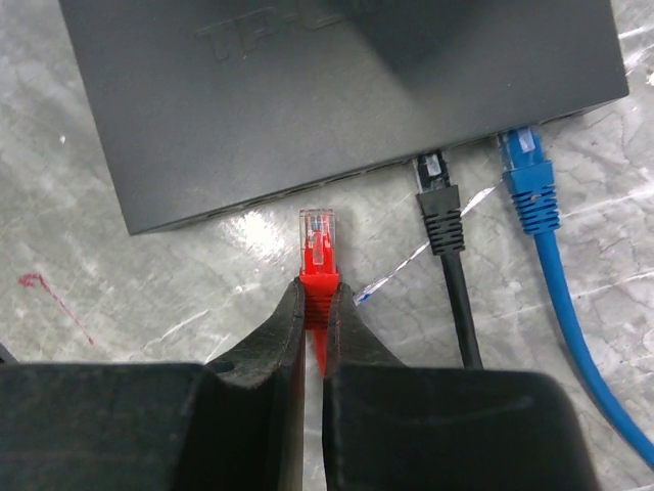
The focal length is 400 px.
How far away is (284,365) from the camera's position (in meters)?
0.075

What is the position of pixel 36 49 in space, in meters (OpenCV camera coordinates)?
(-0.116, -0.075, 0.155)

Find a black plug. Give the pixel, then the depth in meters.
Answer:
(434, 199), 0.130 meters

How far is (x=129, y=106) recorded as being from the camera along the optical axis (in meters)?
0.128

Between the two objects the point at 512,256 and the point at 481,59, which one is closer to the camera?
the point at 481,59

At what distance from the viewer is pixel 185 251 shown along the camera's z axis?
0.514 ft

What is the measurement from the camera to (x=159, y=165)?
12.9cm

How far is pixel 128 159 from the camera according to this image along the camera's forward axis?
130 mm

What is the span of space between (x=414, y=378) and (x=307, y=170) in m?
0.099

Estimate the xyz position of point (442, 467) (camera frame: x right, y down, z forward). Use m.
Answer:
(0.008, 0.016, 0.029)

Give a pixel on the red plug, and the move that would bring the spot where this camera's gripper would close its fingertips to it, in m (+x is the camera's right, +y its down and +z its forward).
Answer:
(318, 240), offset (0.000, -0.019, -0.015)

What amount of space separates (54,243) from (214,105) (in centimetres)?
9.4

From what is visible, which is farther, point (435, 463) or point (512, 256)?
point (512, 256)

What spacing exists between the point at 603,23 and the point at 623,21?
0.034 meters

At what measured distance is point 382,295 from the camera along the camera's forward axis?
151mm

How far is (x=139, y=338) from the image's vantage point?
0.162 m

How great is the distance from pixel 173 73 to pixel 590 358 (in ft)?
0.558

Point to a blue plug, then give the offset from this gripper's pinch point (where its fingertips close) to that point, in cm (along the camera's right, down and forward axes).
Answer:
(527, 184), offset (6.7, -3.7, -2.2)

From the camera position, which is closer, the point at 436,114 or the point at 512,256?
the point at 436,114

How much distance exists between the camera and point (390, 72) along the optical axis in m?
0.120
